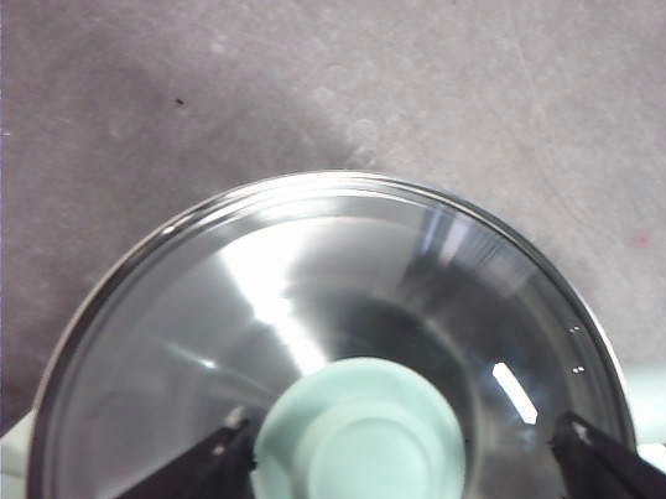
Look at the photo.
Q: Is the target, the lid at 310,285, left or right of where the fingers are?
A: Left
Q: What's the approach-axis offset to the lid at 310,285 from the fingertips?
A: About 4.2 centimetres
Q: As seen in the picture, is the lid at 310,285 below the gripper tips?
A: No
